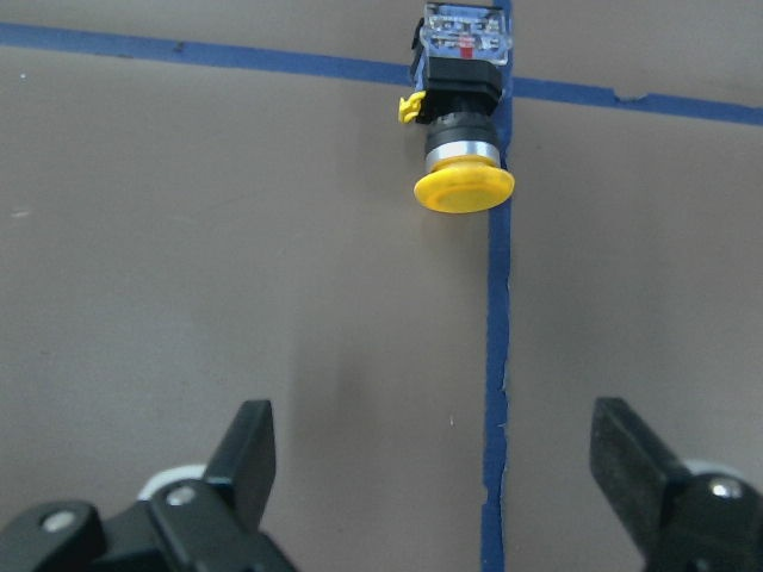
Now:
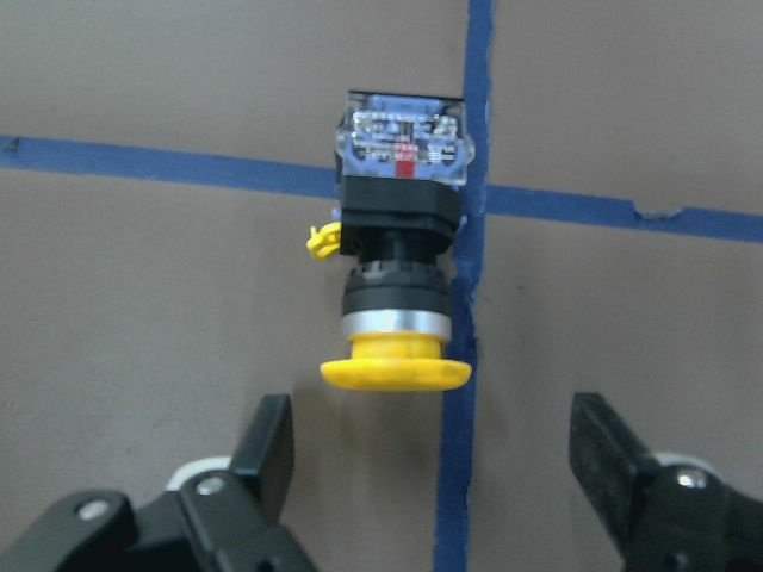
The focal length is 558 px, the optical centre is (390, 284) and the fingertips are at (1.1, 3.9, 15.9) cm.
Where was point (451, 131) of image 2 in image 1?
[495, 29]
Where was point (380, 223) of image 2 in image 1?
[453, 88]
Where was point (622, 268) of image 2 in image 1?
[607, 135]
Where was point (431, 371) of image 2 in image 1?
[494, 176]
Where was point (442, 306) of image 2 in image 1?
[495, 143]
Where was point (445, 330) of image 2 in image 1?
[496, 159]
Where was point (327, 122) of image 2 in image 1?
[399, 32]
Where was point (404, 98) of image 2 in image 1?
[463, 7]
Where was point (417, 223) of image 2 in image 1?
[477, 88]
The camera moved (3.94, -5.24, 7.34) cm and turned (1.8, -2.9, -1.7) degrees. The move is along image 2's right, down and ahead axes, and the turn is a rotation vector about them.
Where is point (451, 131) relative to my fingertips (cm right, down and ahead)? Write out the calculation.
In image 1: (495, 29)
Lens distortion: small
With the camera's turn undone = (495, 29) rotated by (-1.8, 2.9, 1.7) degrees = (530, 51)
Parallax in y = 51 - 131 = -80 px
Pixels from centre = 51 - 284 = -233 px
Depth = (focal length × move down - pixels from centre × move ahead) / parallax = (558 × (-5.24) - (-233) × 7.34) / (-80) = (-2923.92 - (-1710.22)) / (-80) = -1213.7 / (-80) = 15.2 cm
Right of the camera = (x - centre x) × depth / focal length = (451 - 390) × 15.2 / 558 = 1.7 cm
Down from the camera = (y - centre y) × depth / focal length = (131 - 284) × 15.2 / 558 = -4.2 cm
Offset = (right, down, depth) - fingertips = (1.7, -4.2, 15.2) - (1.1, 3.9, 15.9) = (0.6, -8.1, -0.7) cm
Between the fingers? no
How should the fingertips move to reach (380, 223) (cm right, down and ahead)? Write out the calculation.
In image 1: (453, 88)
Lens distortion: small
With the camera's turn undone = (453, 88) rotated by (-1.8, 2.9, 1.7) degrees = (487, 109)
Parallax in y = 109 - 223 = -114 px
Pixels from centre = 109 - 284 = -175 px
Depth = (focal length × move down - pixels from centre × move ahead) / parallax = (558 × (-5.24) - (-175) × 7.34) / (-114) = (-2923.92 - (-1284.5)) / (-114) = -1639.42 / (-114) = 14.4 cm
Right of the camera = (x - centre x) × depth / focal length = (380 - 390) × 14.4 / 558 = -0.3 cm
Down from the camera = (y - centre y) × depth / focal length = (223 - 284) × 14.4 / 558 = -1.6 cm
Offset = (right, down, depth) - fingertips = (-0.3, -1.6, 14.4) - (1.1, 3.9, 15.9) = (-1.4, -5.5, -1.5) cm
Between the fingers? no
